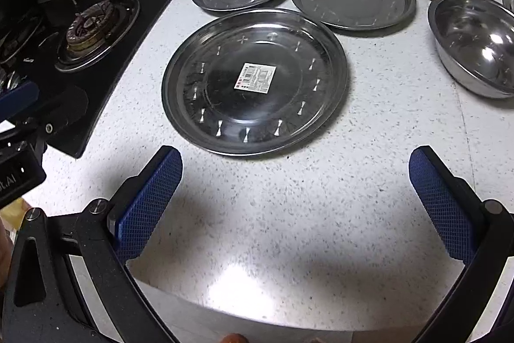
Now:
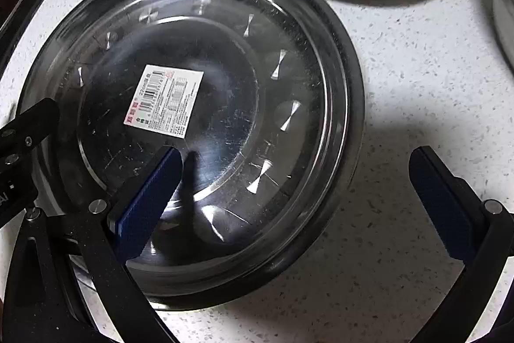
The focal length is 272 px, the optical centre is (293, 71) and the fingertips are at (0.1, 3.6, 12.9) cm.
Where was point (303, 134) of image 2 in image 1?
[322, 91]
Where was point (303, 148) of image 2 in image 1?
[321, 97]
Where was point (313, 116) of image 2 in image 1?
[326, 85]
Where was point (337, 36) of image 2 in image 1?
[340, 53]
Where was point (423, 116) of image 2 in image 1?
[380, 88]
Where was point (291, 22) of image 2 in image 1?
[318, 45]
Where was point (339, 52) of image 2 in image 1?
[340, 59]
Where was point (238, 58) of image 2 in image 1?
[292, 61]
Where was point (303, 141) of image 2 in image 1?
[322, 94]
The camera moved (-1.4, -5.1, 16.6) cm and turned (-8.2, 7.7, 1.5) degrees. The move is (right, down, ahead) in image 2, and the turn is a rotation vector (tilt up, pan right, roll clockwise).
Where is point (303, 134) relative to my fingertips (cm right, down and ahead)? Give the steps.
In image 1: (322, 91)
Lens distortion: small
With the camera's turn undone = (322, 91) rotated by (8.2, -7.7, -1.5) degrees = (285, 52)
Parallax in y = 52 - 134 = -82 px
Pixels from centre = 52 - 71 = -19 px
Depth = (focal length × move down - pixels from centre × move ahead) / parallax = (272 × (-5.1) - (-19) × 16.6) / (-82) = (-1387.2 - (-315.4)) / (-82) = -1071.8 / (-82) = 13.1 cm
Right of the camera = (x - centre x) × depth / focal length = (303 - 293) × 13.1 / 272 = 0.5 cm
Down from the camera = (y - centre y) × depth / focal length = (134 - 71) × 13.1 / 272 = 3.0 cm
Offset = (right, down, depth) - fingertips = (0.5, 3.0, 13.1) - (0.1, 3.6, 12.9) = (0.4, -0.6, 0.2) cm
Is that point where the fingertips would close? yes
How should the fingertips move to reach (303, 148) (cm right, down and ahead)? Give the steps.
In image 1: (321, 97)
Lens distortion: small
With the camera's turn undone = (321, 97) rotated by (8.2, -7.7, -1.5) degrees = (284, 58)
Parallax in y = 58 - 148 = -90 px
Pixels from centre = 58 - 71 = -13 px
Depth = (focal length × move down - pixels from centre × move ahead) / parallax = (272 × (-5.1) - (-13) × 16.6) / (-90) = (-1387.2 - (-215.8)) / (-90) = -1171.4 / (-90) = 13.0 cm
Right of the camera = (x - centre x) × depth / focal length = (303 - 293) × 13.0 / 272 = 0.5 cm
Down from the camera = (y - centre y) × depth / focal length = (148 - 71) × 13.0 / 272 = 3.7 cm
Offset = (right, down, depth) - fingertips = (0.5, 3.7, 13.0) - (0.1, 3.6, 12.9) = (0.4, 0.1, 0.1) cm
Is that point where the fingertips would close? yes
